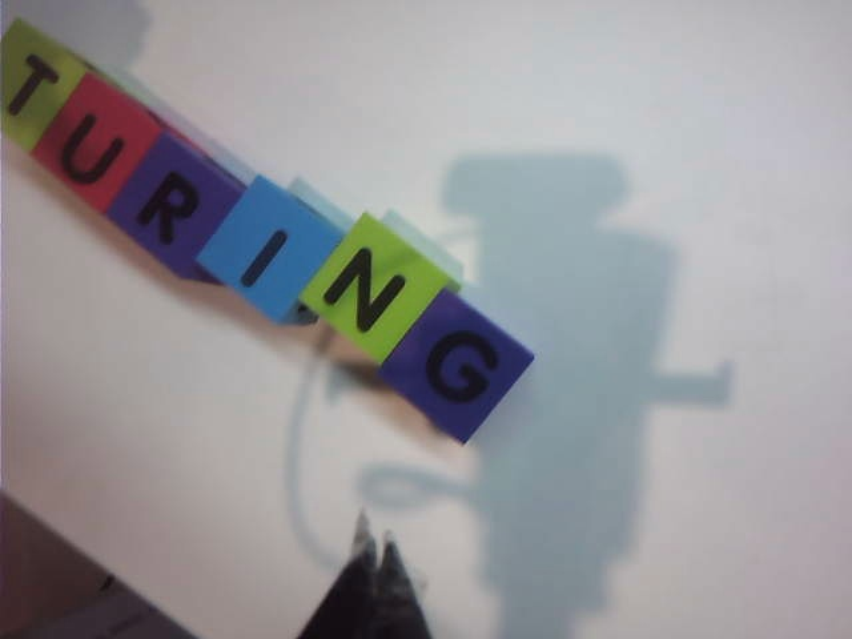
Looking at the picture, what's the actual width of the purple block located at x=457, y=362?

Roughly 4.9 cm

